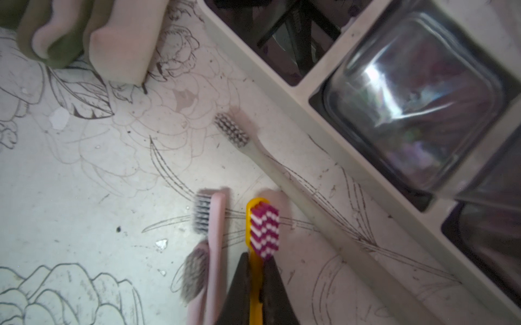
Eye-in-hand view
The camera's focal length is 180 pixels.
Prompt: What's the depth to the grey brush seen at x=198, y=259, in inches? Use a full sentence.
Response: From the viewpoint of this photo, the grey brush seen at x=198, y=259 is 3.6 inches away.

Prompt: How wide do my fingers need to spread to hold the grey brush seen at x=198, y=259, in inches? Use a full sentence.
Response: Measured across, the grey brush seen at x=198, y=259 comes to 0.5 inches.

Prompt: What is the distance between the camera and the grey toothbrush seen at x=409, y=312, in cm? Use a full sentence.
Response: The distance between the lens and the grey toothbrush seen at x=409, y=312 is 9.1 centimetres.

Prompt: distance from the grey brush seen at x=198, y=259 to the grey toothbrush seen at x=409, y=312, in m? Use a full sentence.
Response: Measured in 3D, the distance from the grey brush seen at x=198, y=259 to the grey toothbrush seen at x=409, y=312 is 0.109 metres.

